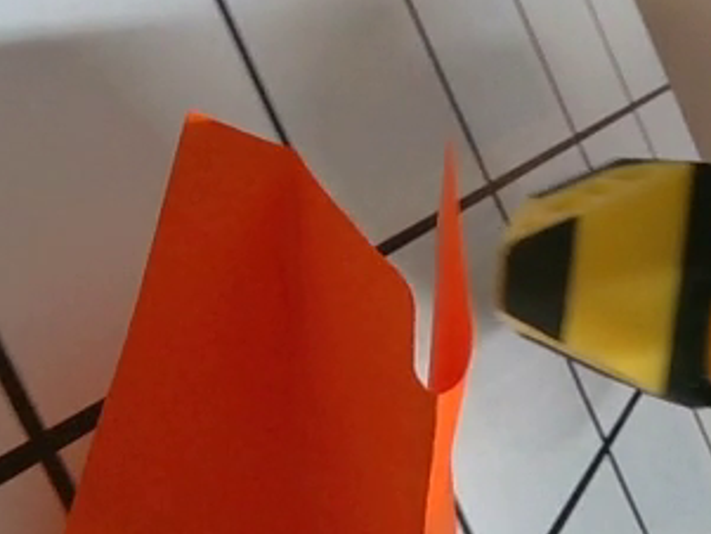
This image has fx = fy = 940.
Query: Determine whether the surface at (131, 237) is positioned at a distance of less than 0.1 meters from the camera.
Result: Nope.
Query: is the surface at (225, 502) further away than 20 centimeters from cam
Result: Nope.
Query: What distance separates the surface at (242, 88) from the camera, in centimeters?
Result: The surface at (242, 88) sits about 23.0 centimeters away.
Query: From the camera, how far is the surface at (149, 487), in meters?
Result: Depth: 0.160 meters.
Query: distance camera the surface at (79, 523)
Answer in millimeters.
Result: 154 millimeters or so.
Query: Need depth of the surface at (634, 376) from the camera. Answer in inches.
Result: I'd estimate 8.9 inches.
